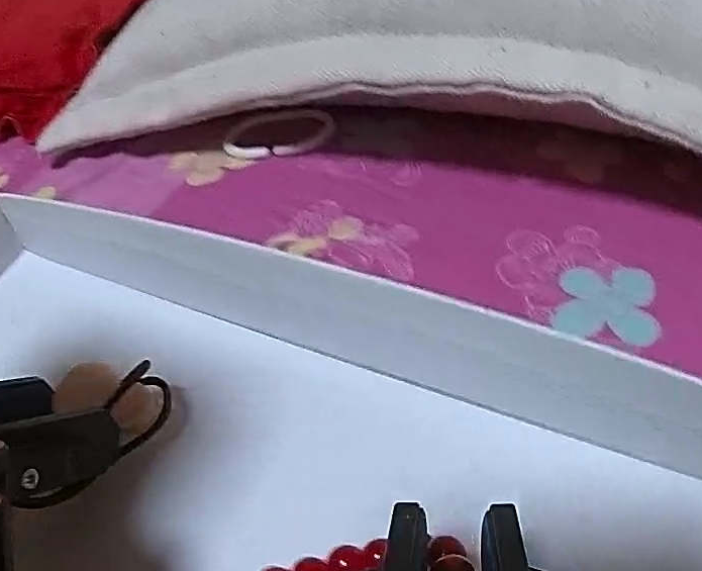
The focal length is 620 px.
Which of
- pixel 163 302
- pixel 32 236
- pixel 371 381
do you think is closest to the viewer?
pixel 371 381

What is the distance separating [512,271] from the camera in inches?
8.17

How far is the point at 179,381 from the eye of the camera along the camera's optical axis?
0.195 metres

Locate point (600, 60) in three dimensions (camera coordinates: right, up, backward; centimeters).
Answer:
(8.3, 8.0, -19.3)

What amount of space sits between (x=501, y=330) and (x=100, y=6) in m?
0.333

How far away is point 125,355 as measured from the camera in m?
0.208

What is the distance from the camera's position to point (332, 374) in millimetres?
186

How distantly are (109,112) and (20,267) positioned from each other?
8.7 centimetres

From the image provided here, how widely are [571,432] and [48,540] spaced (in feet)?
0.511

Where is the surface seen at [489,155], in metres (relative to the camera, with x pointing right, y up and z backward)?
(0.057, 0.056, -0.257)

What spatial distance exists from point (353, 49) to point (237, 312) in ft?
0.360

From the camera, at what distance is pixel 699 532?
0.428 feet

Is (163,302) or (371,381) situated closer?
(371,381)

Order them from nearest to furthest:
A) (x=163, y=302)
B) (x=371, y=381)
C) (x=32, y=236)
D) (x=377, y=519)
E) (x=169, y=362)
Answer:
(x=377, y=519), (x=371, y=381), (x=169, y=362), (x=163, y=302), (x=32, y=236)

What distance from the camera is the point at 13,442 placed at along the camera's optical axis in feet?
0.429

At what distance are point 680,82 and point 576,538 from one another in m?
0.153

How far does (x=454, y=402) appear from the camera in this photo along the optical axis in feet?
0.562

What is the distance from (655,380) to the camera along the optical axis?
133 mm

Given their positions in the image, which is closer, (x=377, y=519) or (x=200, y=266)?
(x=377, y=519)

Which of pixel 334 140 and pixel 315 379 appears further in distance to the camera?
pixel 334 140

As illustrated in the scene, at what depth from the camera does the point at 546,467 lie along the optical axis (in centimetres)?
15.2

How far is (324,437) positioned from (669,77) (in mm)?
163

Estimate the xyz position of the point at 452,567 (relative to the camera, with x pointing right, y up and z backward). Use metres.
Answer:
(0.021, -0.062, -0.126)
